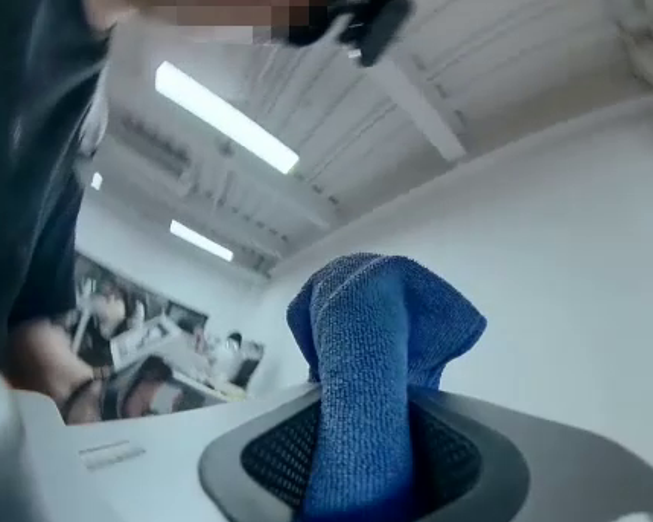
Measured from the camera, the closer of the surface at 454,169 and the surface at 229,82 is the surface at 454,169.
The distance from the surface at 373,347 to the surface at 414,407 is 0.03 metres.
Between the surface at 373,347 and the surface at 522,218, the greater distance from the camera belongs to the surface at 522,218.
By my estimate, the surface at 414,407 is 0.08 metres from the camera.
The camera is separated from the surface at 401,130 by 1.61 metres.
Seen from the camera, the surface at 289,124 lies at a depth of 1.87 metres.
